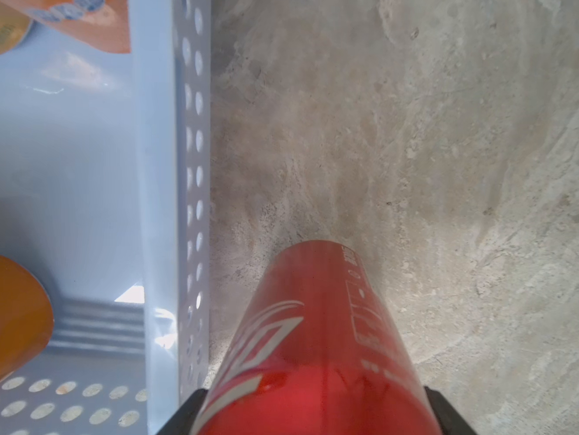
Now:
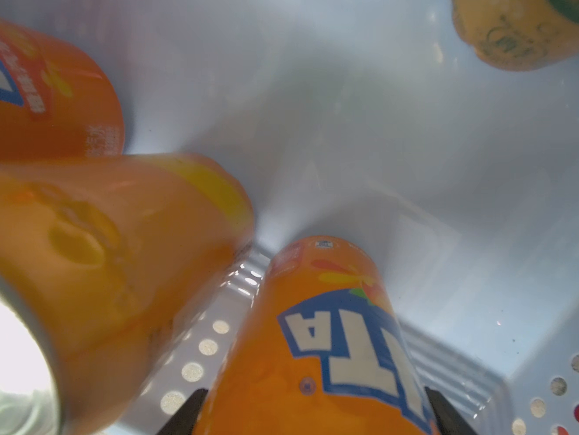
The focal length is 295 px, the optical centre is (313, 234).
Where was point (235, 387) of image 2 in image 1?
moved
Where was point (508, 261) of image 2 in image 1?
[131, 214]
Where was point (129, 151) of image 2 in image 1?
out of view
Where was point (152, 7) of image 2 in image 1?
out of view
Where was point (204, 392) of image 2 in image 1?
on the gripper
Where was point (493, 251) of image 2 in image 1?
[113, 211]
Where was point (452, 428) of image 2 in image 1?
on the gripper
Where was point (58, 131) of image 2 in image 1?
out of view
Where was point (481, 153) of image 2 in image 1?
[46, 134]
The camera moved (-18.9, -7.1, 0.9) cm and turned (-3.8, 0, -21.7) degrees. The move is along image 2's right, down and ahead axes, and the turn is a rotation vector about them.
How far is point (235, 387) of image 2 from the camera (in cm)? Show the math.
Match in image 1: it moved, so can't triangulate
Depth by eye ~ 6.7 cm
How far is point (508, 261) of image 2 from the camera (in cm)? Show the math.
Match in image 1: (131, 214)
Lens distortion: small
With the camera's turn undone = (131, 214) rotated by (3.8, 0, 21.7) degrees = (153, 128)
Shift in x = 153 - 508 = -355 px
Pixels from centre = 153 - 313 = -160 px
Depth = (focal length * move right - pixels from centre * move ahead) / shift = (295 * (-18.9) - (-160) * 0.9) / (-355) = (-5575.5 - (-144)) / (-355) = -5431.5 / (-355) = 15.3 cm
